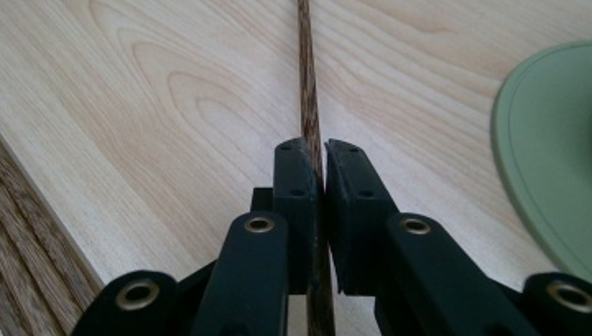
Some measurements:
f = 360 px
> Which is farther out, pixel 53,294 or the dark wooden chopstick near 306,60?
The dark wooden chopstick near 306,60.
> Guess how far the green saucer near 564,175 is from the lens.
~146 mm.
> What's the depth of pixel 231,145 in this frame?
~149 mm.
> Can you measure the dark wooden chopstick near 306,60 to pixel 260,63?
~23 mm.
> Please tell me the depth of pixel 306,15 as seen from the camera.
~190 mm.
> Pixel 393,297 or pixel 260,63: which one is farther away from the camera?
Pixel 260,63.
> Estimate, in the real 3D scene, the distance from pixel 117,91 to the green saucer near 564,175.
~195 mm.
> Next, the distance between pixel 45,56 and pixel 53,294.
~119 mm.
